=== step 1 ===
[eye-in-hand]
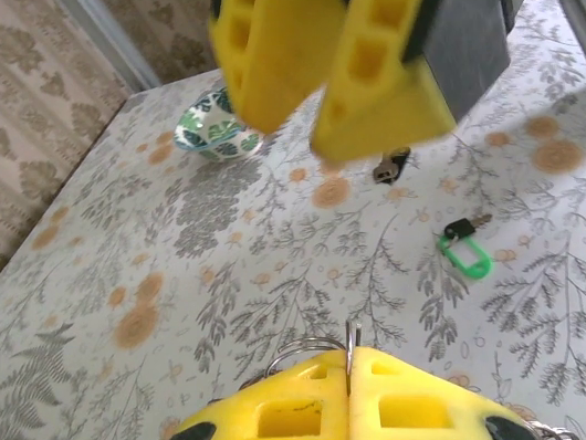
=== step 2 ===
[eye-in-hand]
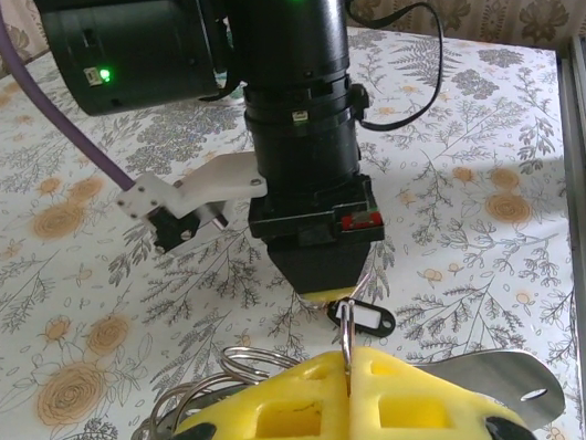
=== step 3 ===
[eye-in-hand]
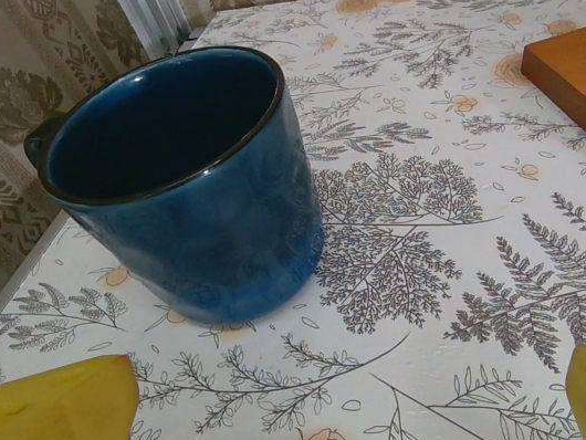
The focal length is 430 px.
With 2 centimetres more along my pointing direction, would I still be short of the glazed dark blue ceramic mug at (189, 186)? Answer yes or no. Yes.
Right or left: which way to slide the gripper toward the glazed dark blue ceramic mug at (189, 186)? Left.
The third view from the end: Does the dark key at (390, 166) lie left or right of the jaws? Right.
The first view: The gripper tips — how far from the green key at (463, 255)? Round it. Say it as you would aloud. Twenty-five centimetres.
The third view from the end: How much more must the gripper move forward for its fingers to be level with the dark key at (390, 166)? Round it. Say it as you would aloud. Thirty-two centimetres.
